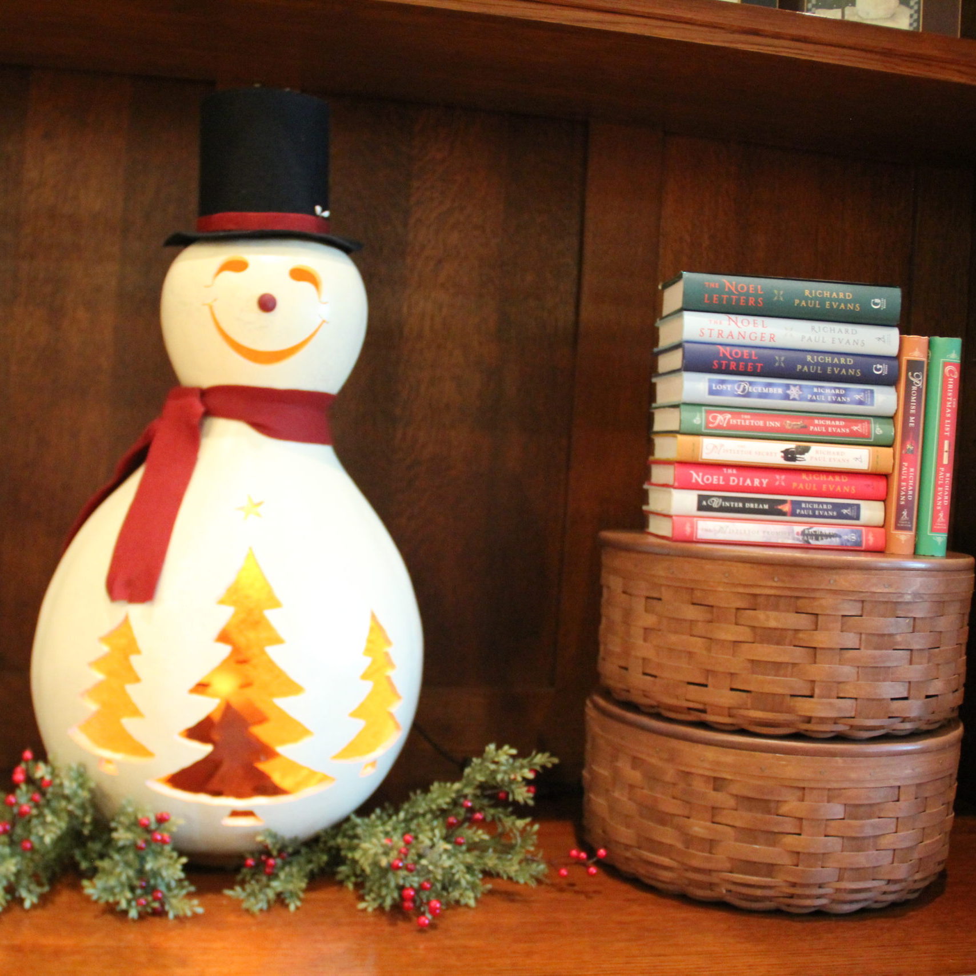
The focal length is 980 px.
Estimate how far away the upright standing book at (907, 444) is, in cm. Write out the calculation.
Endpoints: (913, 336), (898, 554)
Actual size ~ 21.4 cm
Size in pixels = sqrt((913 - 898)**2 + (554 - 336)**2) = 219 px
Distance = focal length * actual size / size in pixels = 980 * 21.4 / 219 = 95.8 cm
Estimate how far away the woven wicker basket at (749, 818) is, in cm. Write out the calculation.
Endpoints: (585, 794), (952, 823)
Actual size ~ 32.6 cm
Size in pixels = sqrt((952 - 585)**2 + (823 - 794)**2) = 368 px
Distance = focal length * actual size / size in pixels = 980 * 32.6 / 368 = 86.8 cm
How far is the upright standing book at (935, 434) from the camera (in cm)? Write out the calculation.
Endpoints: (946, 337), (930, 555)
Actual size ~ 21.3 cm
Size in pixels = sqrt((946 - 930)**2 + (555 - 337)**2) = 219 px
Distance = focal length * actual size / size in pixels = 980 * 21.3 / 219 = 95.3 cm
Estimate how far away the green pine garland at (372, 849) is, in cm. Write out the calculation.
Endpoints: (227, 894), (556, 762)
Actual size ~ 31.7 cm
Size in pixels = sqrt((556 - 227)**2 + (894 - 762)**2) = 354 px
Distance = focal length * actual size / size in pixels = 980 * 31.7 / 354 = 87.8 cm
